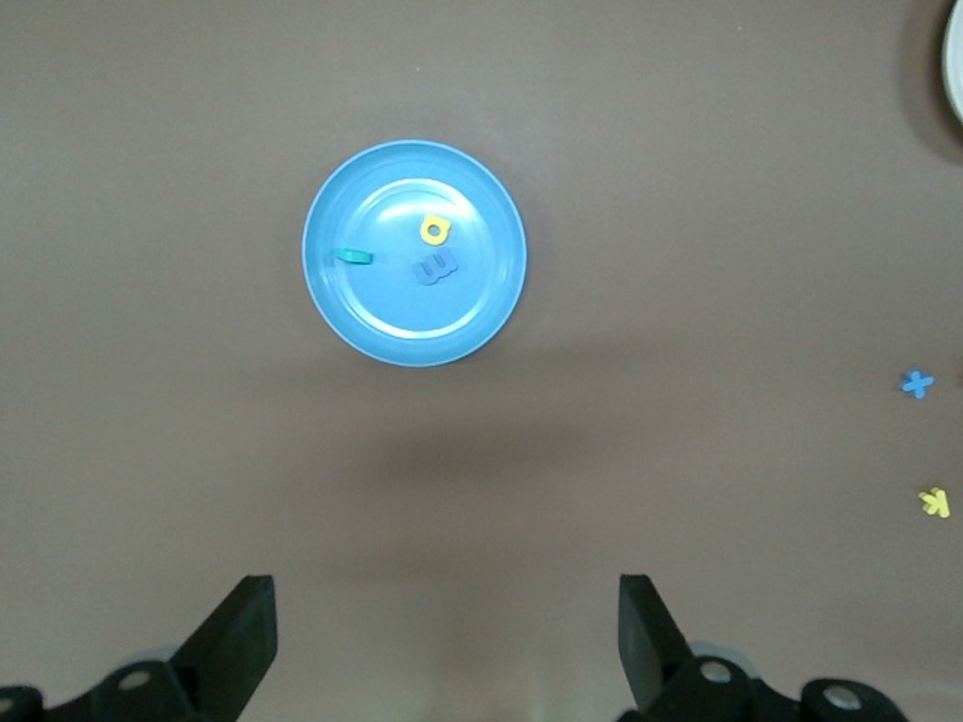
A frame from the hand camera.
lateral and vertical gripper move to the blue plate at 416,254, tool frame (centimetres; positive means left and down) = (5.4, -13.2)
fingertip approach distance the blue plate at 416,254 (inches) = 15.0
